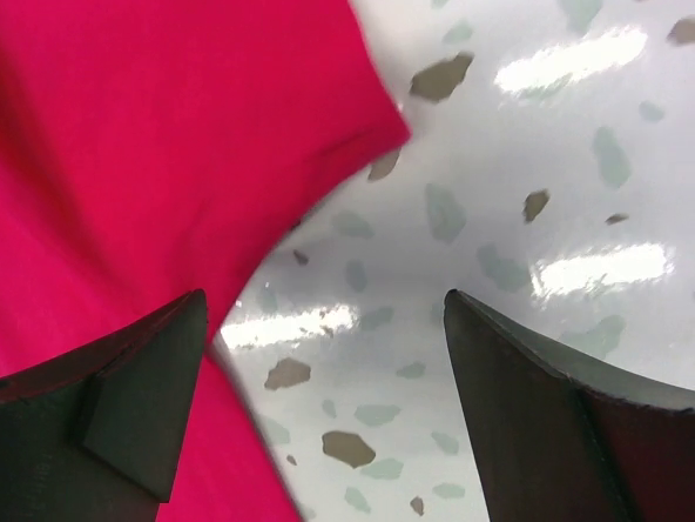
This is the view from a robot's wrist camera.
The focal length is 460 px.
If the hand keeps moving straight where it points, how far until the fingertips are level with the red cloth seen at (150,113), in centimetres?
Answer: 5.5
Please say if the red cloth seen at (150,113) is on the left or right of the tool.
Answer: left
